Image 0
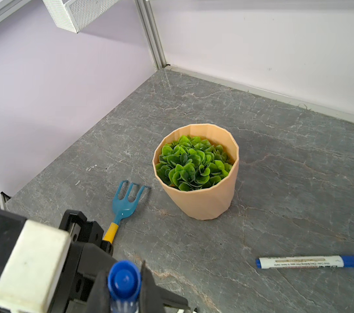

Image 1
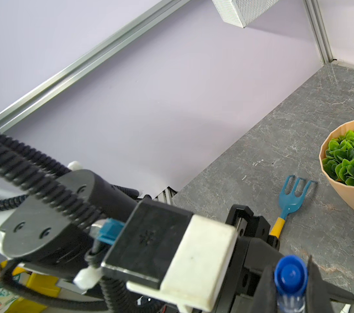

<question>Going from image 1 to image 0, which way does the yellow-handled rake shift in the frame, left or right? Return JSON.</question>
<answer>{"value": "left"}</answer>
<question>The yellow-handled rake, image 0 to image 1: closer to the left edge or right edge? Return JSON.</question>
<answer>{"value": "right edge"}</answer>
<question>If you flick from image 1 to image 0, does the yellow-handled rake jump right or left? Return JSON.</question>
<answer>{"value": "left"}</answer>
